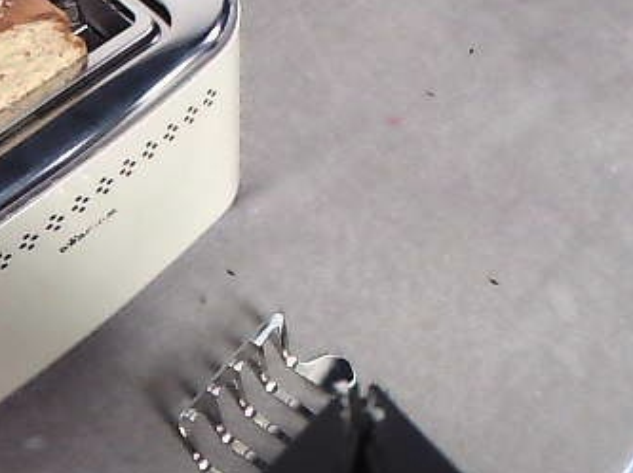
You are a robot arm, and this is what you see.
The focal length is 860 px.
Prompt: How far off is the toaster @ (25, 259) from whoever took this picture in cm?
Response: Approx. 38.3 centimeters.

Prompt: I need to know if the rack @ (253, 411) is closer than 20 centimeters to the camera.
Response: No.

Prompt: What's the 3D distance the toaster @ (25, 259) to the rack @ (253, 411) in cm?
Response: Approx. 16.9 centimeters.

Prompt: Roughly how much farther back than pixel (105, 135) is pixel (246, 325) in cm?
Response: Approx. 15.2 centimeters.

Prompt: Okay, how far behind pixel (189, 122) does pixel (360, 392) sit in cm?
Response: Approx. 8.7 centimeters.

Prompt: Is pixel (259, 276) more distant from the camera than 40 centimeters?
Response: Yes.

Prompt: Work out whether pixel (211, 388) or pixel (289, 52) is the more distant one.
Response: Pixel (289, 52).

